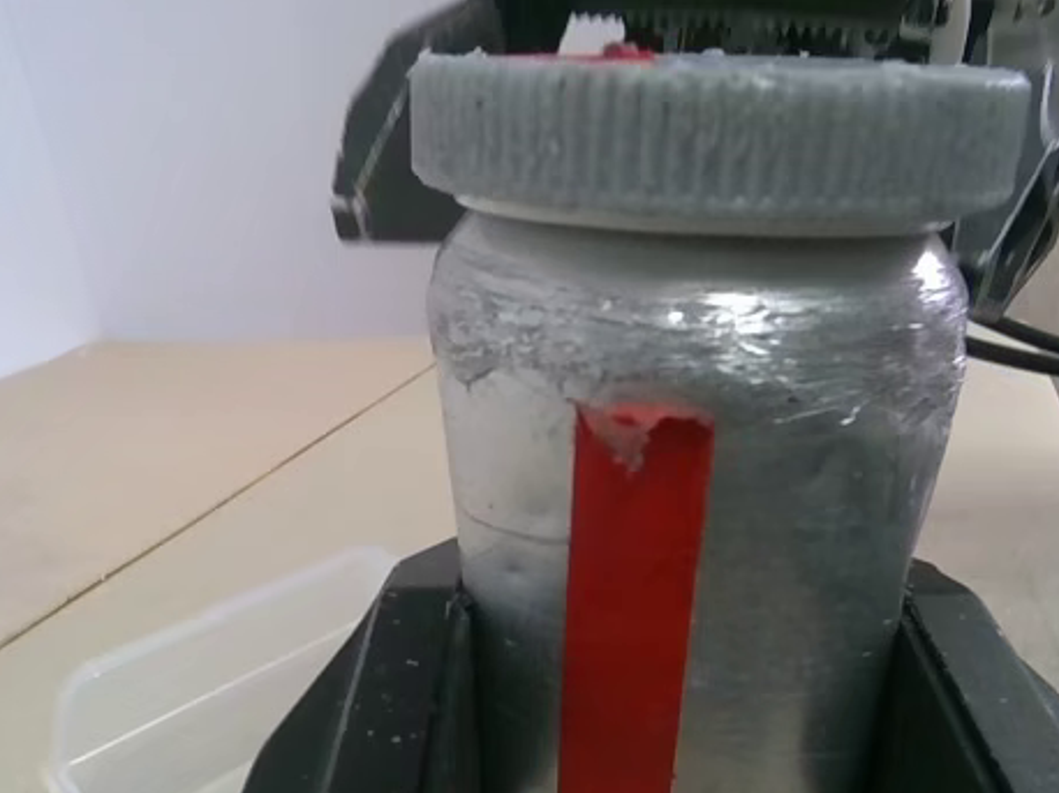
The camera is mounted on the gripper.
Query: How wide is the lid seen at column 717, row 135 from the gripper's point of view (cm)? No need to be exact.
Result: 1 cm
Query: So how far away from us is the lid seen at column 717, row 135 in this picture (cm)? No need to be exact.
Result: 6 cm
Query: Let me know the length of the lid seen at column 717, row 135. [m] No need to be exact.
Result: 0.04 m
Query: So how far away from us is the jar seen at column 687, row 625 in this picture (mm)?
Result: 67 mm
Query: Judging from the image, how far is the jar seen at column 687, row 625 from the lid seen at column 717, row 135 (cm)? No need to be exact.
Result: 3 cm
